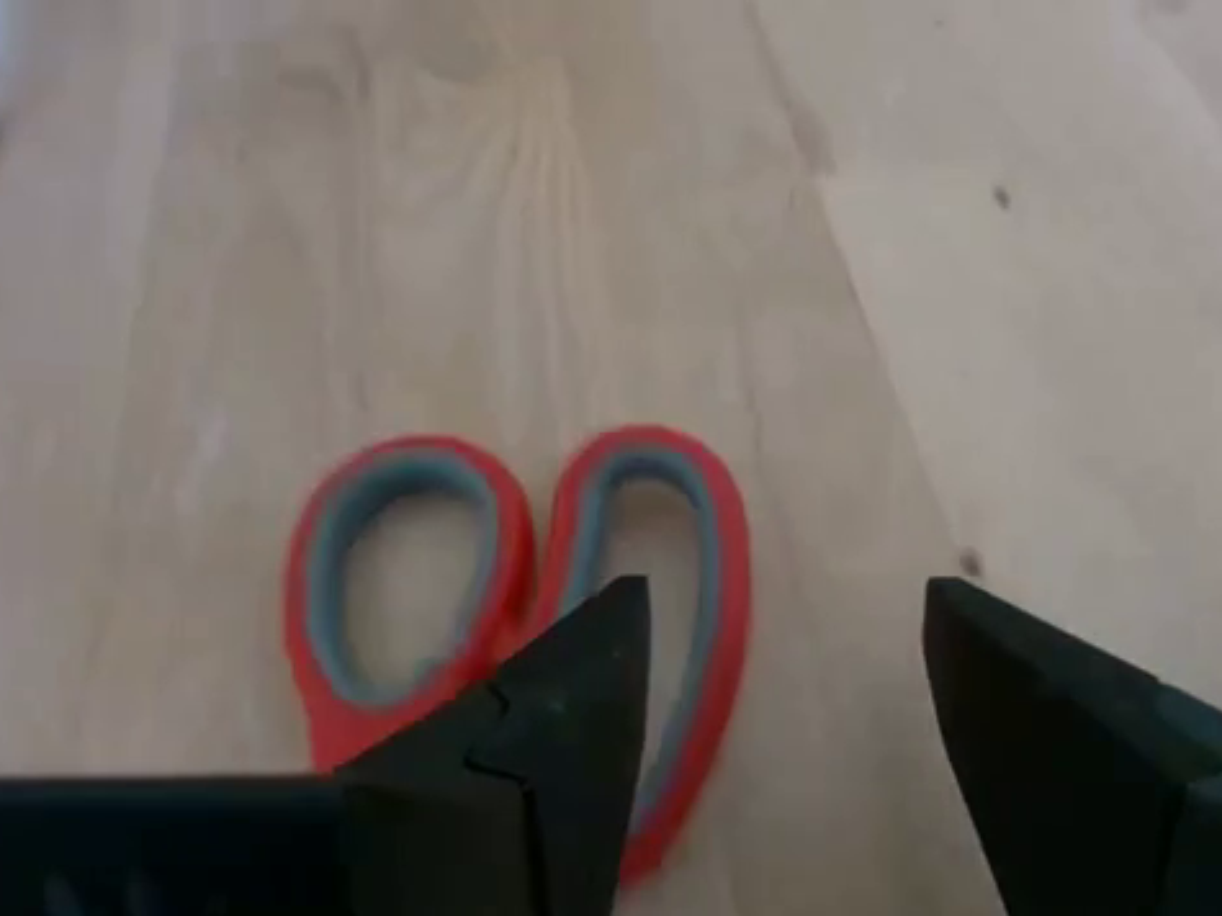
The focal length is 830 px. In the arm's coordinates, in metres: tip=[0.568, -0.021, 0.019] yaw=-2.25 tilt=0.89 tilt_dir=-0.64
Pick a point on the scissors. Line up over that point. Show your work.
Scissors: pixel (425, 464)
Where the gripper would land: (782, 658)
Offset right in the image: about -0.058 m
Offset up in the image: about 0.032 m
Image right, in the arm's axes = (cos(yaw), sin(yaw)) = (cos(-2.25), sin(-2.25)) = (-0.628, -0.778)
Image up, in the arm's axes = (-sin(yaw), cos(yaw)) = (0.778, -0.628)
Move = offset right * image right + offset up * image up = -0.058 * (-0.628, -0.778) + 0.032 * (0.778, -0.628) = (0.061, 0.025) m
New position = tip + move = (0.568, -0.021) + (0.061, 0.025) = (0.629, 0.004) m
Length of the move = sqrt(0.061^2 + 0.025^2) = 0.066 m
Lined up before the move (within 0.02 m)? 0.066 >= 0.02, so no
